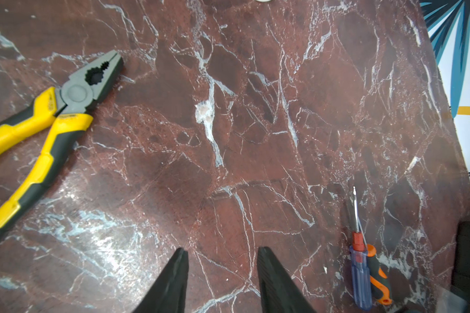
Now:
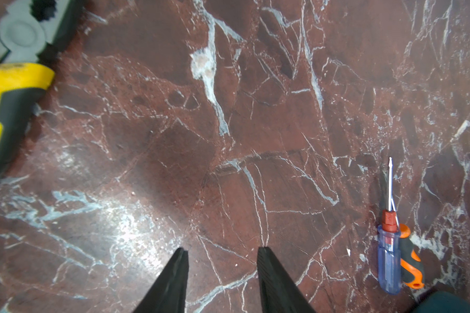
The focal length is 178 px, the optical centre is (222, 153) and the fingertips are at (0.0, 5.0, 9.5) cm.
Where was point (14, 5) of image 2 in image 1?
[74, 75]
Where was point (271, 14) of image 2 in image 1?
[256, 76]
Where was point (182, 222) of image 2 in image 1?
[182, 239]
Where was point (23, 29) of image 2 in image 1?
[78, 90]
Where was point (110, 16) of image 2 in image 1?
[137, 77]
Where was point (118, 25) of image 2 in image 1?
[143, 84]
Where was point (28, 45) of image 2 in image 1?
[80, 101]
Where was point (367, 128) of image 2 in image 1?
[335, 162]
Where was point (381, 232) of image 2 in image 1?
[352, 251]
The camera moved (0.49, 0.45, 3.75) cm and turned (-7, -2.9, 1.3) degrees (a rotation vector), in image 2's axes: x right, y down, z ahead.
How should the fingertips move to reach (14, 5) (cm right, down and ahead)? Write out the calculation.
Same point in image 1: (74, 75)
Lens distortion: small
Corrected for the turn = (74, 75) rotated by (7, 2.9, -1.3) degrees = (78, 55)
Disparity in x = 78 - 14 = 64 px
Pixels from centre = 78 - 222 = -144 px
Depth = (focal length * move right - pixels from centre * move ahead) / disparity = (178 * 0.49 - (-144) * 3.75) / 64 = (87.22 - (-540)) / 64 = 627.22 / 64 = 9.8 cm
Right of the camera ≈ -11.5 cm
Down from the camera ≈ -7.7 cm
Offset = (right, down, depth) - fingertips = (-11.5, -7.7, 9.8) - (0.0, 5.0, 9.5) = (-11.5, -12.7, 0.3) cm
If I closed now, would that point be between the fingertips? no
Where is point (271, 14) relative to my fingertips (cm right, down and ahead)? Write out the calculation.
Same point in image 1: (256, 76)
Lens distortion: small
Corrected for the turn = (256, 76) rotated by (7, 2.9, -1.3) degrees = (266, 47)
Disparity in y = 47 - 14 = 33 px
Pixels from centre = 47 - 153 = -106 px
Depth = (focal length * move down - pixels from centre * move ahead) / disparity = (178 * 0.45 - (-106) * 3.75) / 33 = (80.1 - (-397.5)) / 33 = 477.6 / 33 = 14.5 cm
Right of the camera ≈ 4.1 cm
Down from the camera ≈ -10.7 cm
Offset = (right, down, depth) - fingertips = (4.1, -10.7, 14.5) - (0.0, 5.0, 9.5) = (4.1, -15.7, 5.0) cm
If I closed now, would that point be between the fingertips? no
